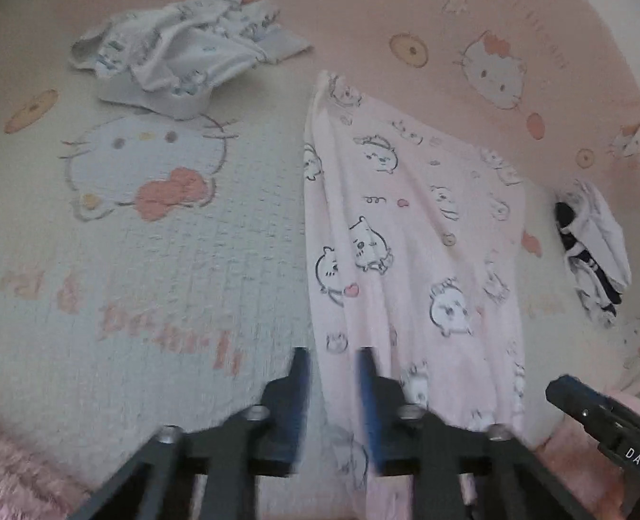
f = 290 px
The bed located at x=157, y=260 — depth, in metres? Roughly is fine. 0.15 metres.
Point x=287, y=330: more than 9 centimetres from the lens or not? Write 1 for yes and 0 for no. 1
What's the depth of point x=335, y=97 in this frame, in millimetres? 266 millimetres.
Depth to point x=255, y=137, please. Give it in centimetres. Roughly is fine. 21 centimetres.
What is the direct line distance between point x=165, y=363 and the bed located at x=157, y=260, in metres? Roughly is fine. 0.06 metres.
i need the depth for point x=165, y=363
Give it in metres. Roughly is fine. 0.13 metres.
